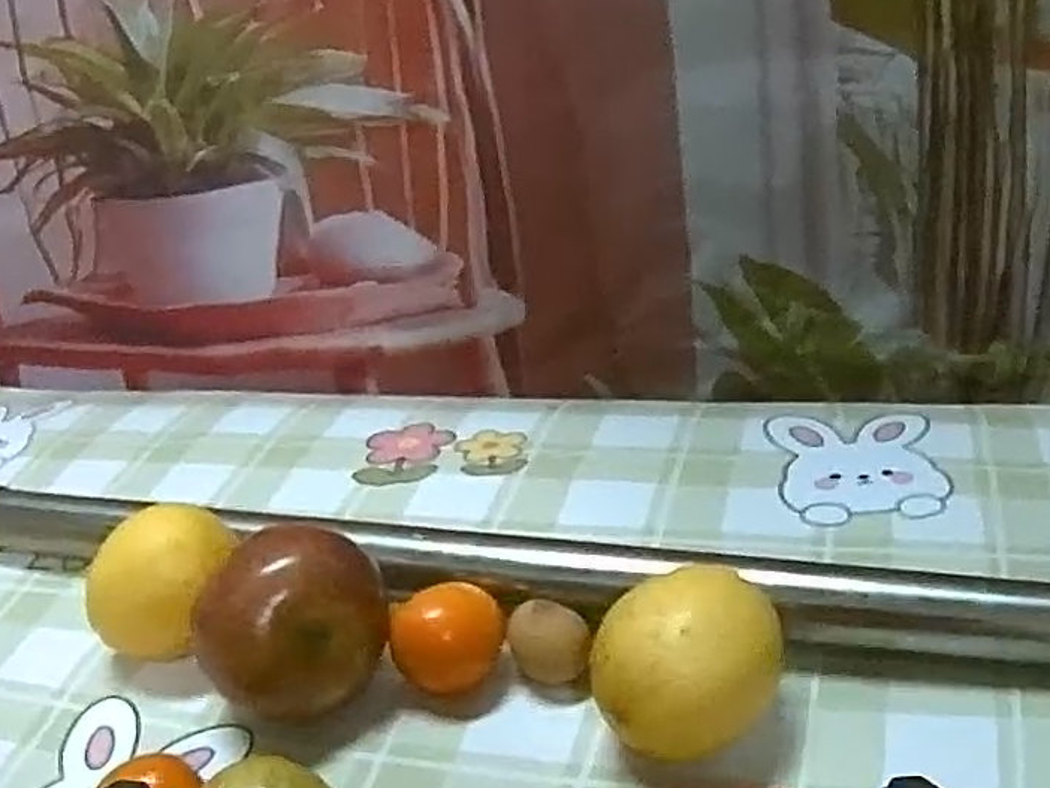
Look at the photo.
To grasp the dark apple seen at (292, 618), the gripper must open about 2.5 in.
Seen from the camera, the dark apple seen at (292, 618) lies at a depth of 13.5 in.
